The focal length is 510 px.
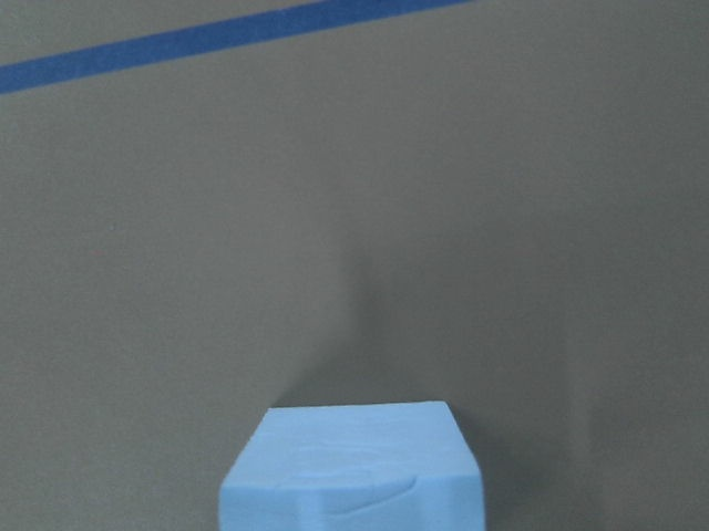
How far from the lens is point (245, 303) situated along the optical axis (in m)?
0.180

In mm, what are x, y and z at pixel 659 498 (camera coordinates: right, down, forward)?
(105, 80, 176)

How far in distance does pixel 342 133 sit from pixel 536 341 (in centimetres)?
9.8

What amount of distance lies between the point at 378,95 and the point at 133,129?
8.6 cm

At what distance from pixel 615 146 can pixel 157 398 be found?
0.592 feet

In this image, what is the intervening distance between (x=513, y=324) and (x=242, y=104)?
0.394 feet

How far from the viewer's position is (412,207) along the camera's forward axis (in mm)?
176

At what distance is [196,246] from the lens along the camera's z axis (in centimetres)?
18.0

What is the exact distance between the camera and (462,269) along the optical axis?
0.176 meters

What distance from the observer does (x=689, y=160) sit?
172mm

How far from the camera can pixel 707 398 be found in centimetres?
17.4

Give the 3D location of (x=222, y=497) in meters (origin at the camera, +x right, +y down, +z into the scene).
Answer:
(-0.031, 0.053, 0.119)

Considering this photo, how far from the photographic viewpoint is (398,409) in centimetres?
16.9

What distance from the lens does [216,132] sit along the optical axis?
0.584 feet

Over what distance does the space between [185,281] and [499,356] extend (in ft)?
0.367

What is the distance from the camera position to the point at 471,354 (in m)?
0.177

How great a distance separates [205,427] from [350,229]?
8.7 cm

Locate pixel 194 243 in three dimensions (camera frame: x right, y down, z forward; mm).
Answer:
(-56, -8, 180)
